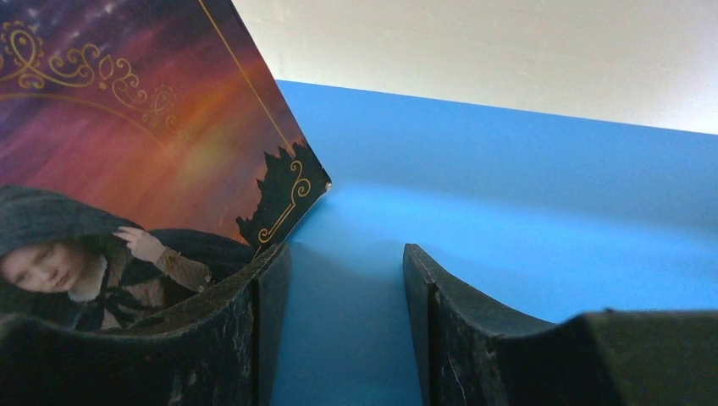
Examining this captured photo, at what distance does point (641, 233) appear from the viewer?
0.160 meters

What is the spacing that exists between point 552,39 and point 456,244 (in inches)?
7.59

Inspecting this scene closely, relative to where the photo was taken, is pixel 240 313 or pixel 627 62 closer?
pixel 240 313

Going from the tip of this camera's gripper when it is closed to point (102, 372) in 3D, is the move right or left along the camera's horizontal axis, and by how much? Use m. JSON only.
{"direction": "left", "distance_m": 0.026}

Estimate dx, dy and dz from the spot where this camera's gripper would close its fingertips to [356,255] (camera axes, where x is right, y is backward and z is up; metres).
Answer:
(0.005, -0.003, -0.002)

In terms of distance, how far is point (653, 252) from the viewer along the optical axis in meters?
0.156

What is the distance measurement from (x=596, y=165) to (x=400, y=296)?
0.118 meters

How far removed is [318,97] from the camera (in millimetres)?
194

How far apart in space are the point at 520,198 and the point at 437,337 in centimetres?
10.4

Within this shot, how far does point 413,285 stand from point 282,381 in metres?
0.058

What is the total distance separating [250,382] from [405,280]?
0.069 metres

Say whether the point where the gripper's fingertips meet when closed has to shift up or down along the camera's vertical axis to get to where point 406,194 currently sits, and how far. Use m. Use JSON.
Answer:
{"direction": "up", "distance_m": 0.024}

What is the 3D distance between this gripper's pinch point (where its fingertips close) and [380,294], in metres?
0.022

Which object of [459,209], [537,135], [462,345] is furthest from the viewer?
[537,135]

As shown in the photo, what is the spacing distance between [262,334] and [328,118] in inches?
4.60

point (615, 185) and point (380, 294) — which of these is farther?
point (615, 185)

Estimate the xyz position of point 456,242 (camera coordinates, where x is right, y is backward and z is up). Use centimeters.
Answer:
(4.0, -15.6, -1.6)

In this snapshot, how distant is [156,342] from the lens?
0.169ft

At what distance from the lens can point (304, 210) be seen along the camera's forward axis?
152mm

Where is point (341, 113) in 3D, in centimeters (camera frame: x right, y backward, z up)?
(-1.0, -18.9, 4.7)

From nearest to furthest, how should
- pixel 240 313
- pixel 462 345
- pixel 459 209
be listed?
pixel 462 345 < pixel 240 313 < pixel 459 209

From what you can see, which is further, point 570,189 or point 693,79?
point 693,79

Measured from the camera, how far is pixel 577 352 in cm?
3.7

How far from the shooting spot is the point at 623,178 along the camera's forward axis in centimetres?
17.4

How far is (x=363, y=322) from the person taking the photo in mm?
140

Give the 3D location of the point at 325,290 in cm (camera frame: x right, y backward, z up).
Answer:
(-1.4, -14.5, -3.3)

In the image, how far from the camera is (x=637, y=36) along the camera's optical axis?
24.5 cm
